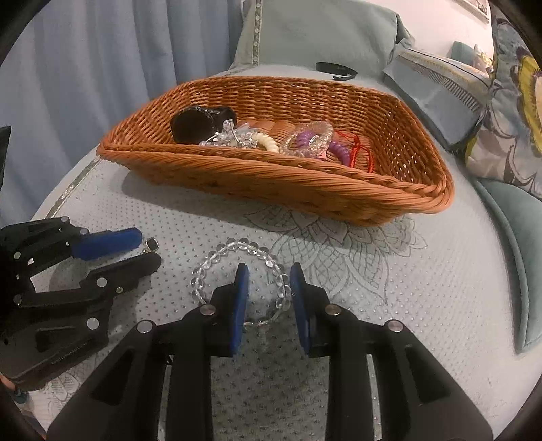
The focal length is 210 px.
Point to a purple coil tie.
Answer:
[337,148]

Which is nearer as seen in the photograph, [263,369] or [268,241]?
[263,369]

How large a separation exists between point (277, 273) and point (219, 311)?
0.179 feet

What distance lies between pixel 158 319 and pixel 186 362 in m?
0.073

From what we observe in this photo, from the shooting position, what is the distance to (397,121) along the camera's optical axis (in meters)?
0.167

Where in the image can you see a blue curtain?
[102, 51]

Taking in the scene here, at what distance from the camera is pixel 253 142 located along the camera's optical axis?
170 millimetres

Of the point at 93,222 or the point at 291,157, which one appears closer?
the point at 291,157

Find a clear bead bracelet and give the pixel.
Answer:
[243,244]

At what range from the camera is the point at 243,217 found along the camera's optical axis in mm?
156

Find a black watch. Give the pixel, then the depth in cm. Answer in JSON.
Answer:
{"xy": [200, 124], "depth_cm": 16.7}

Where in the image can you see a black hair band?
[337,70]

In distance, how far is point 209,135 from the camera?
17.4 cm

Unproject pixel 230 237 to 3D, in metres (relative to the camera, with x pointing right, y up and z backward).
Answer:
(-0.028, -0.012, -0.145)

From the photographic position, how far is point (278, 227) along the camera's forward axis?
150 mm

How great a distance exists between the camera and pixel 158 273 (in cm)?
12.6

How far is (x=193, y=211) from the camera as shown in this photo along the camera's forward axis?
162 mm

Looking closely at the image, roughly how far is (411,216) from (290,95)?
19.1 centimetres

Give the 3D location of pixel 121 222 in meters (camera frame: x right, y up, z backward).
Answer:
(-0.138, -0.002, -0.158)

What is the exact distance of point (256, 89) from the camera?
22.8 cm

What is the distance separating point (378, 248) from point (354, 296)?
0.043 metres

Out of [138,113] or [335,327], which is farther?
[138,113]

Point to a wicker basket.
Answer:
[278,183]
